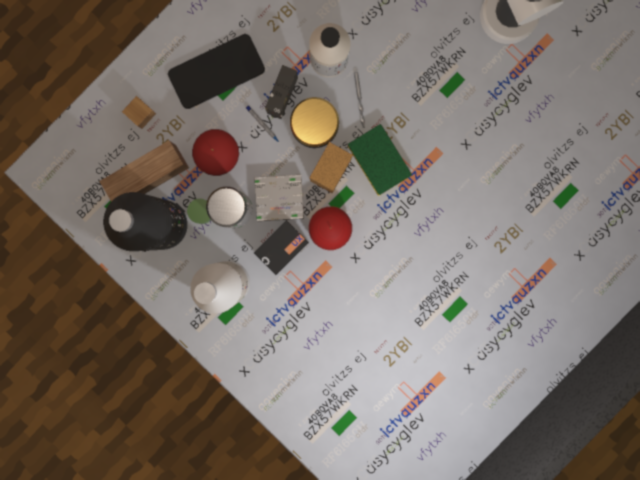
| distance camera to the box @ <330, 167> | 4.5 ft |
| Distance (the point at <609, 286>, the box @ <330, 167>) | 1.8 ft |
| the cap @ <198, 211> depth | 4.7 ft |
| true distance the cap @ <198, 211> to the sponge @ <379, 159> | 1.1 ft |
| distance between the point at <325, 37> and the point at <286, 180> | 0.9 ft |
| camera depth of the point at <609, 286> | 4.8 ft |
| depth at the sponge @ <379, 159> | 4.7 ft |
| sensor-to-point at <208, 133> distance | 4.6 ft |
